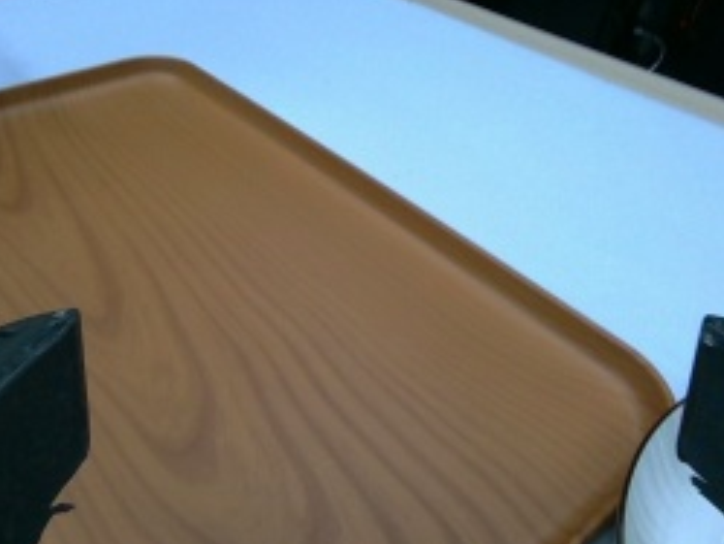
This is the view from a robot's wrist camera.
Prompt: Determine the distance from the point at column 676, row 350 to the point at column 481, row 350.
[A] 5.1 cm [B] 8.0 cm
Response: [B] 8.0 cm

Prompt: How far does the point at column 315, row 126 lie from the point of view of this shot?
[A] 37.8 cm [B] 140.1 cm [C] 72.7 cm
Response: [A] 37.8 cm

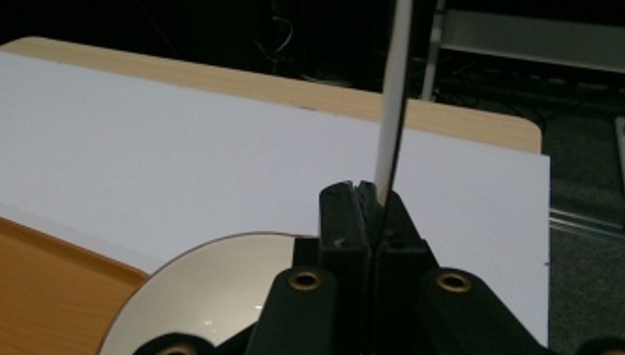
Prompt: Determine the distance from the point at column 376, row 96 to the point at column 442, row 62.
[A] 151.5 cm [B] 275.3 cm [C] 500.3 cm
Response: [A] 151.5 cm

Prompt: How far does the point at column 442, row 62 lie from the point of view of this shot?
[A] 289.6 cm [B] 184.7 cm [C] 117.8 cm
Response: [B] 184.7 cm

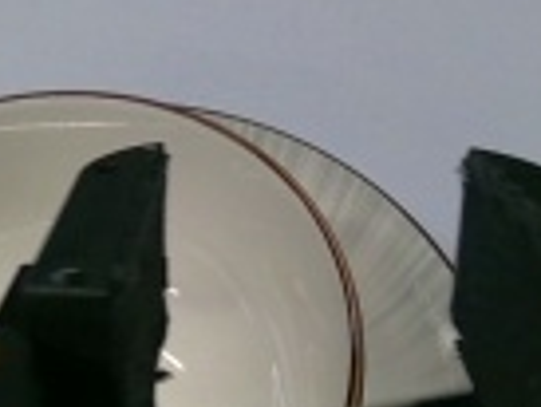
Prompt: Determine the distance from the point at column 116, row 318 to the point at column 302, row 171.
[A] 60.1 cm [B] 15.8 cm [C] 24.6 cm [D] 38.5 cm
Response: [B] 15.8 cm

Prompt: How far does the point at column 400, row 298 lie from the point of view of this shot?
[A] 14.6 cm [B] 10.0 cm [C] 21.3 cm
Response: [C] 21.3 cm

